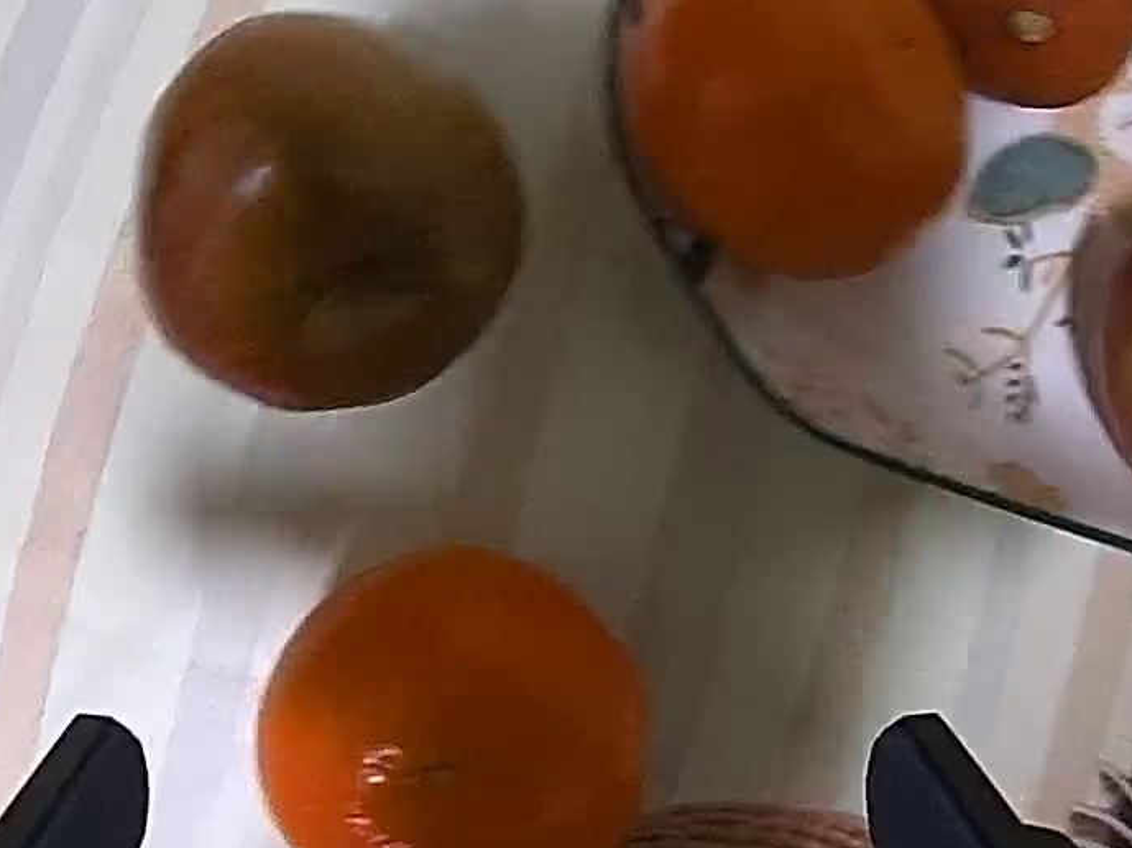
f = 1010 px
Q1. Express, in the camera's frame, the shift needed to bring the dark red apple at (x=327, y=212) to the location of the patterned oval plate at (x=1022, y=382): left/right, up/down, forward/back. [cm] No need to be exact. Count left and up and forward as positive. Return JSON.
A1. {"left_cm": -13, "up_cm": -2, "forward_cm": 5}

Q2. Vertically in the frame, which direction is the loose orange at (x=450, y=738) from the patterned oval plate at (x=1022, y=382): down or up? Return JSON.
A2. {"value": "down"}

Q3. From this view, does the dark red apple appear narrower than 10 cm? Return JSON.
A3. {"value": true}

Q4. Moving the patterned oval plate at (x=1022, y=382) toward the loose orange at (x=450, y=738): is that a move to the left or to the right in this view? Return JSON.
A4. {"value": "left"}

